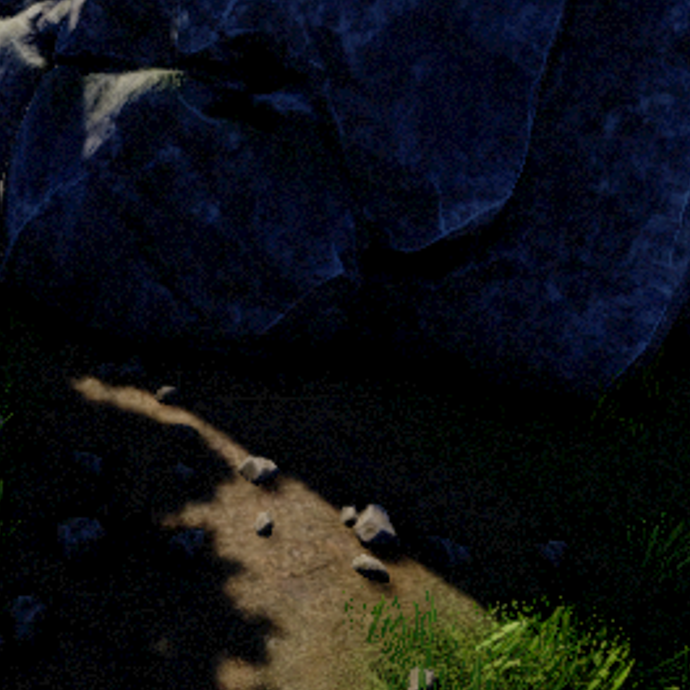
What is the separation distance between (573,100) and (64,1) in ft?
16.7

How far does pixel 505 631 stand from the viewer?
5292 mm

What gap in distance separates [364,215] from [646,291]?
9.62ft

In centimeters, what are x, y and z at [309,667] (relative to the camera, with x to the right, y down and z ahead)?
(-23, 178, 491)

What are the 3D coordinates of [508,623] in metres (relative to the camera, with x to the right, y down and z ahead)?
(0.97, 1.69, 5.54)

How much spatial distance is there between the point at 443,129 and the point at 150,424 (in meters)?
3.46

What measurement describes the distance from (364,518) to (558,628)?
1.34 m

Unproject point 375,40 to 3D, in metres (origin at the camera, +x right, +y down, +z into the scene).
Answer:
(0.23, -2.55, 6.81)

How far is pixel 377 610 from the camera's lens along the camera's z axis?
16.3ft

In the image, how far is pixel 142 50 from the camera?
23.0 feet

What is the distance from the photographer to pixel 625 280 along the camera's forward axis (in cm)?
820

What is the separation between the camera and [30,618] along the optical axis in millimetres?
4682

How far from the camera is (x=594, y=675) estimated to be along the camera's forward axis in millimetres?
5240

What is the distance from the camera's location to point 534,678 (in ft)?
16.3

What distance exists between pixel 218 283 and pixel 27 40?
3.52 m

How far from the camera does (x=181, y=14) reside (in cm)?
671

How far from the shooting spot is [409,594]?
559cm
